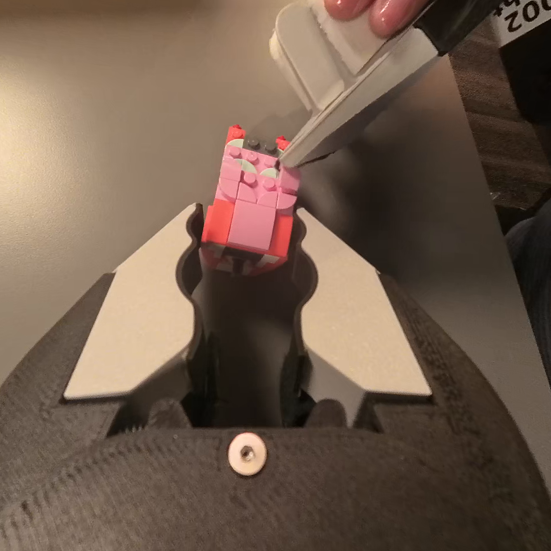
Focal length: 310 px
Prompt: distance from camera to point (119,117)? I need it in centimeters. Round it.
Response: about 16 centimeters

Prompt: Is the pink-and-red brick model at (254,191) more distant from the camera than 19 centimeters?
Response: no

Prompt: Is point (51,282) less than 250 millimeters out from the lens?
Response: yes

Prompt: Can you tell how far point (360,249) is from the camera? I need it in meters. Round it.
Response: about 0.18 meters

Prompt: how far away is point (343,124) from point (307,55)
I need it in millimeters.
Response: about 46 millimeters

